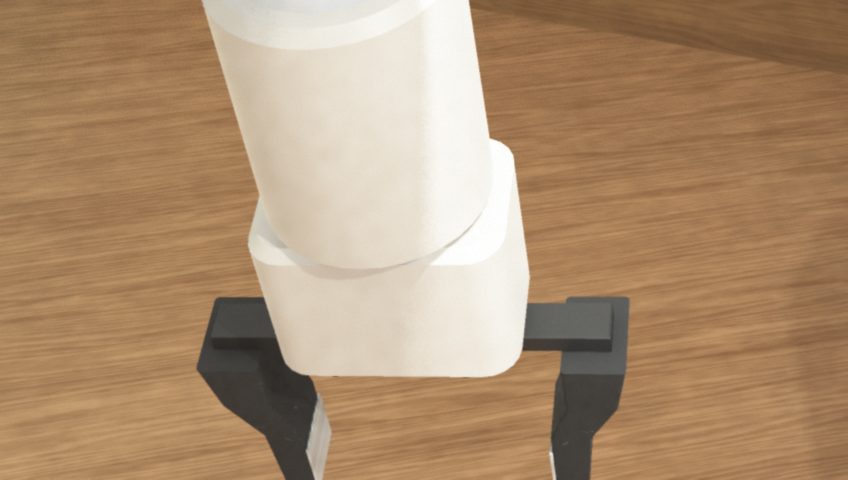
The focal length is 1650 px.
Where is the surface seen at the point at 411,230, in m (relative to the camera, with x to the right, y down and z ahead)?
(-0.003, -0.002, 0.372)

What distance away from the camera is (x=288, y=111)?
0.35 m

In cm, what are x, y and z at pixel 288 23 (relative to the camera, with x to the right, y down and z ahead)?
(-2.7, -4.4, 33.4)

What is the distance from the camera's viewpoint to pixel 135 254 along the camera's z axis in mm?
2682

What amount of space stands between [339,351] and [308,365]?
11 mm

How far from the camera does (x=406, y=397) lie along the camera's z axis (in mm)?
2297

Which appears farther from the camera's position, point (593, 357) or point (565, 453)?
point (565, 453)

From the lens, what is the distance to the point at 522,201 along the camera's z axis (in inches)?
111.29

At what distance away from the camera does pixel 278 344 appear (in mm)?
438

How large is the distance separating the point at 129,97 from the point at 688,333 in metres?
1.34

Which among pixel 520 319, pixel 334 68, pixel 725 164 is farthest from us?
pixel 725 164

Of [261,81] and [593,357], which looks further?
[593,357]

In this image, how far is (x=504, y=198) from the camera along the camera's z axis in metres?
0.40

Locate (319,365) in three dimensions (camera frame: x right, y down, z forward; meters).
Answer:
(-0.026, 0.032, 0.417)

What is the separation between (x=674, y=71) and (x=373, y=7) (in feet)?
10.02

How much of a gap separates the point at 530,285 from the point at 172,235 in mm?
612

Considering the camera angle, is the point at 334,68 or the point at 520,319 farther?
the point at 520,319

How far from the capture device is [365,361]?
1.358 ft

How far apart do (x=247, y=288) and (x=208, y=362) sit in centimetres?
214.7

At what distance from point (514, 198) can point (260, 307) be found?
8.2 centimetres

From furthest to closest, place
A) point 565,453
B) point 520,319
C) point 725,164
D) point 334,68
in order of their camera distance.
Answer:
point 725,164 > point 565,453 > point 520,319 > point 334,68

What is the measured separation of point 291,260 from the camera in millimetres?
391

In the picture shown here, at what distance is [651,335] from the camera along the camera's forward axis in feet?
7.98
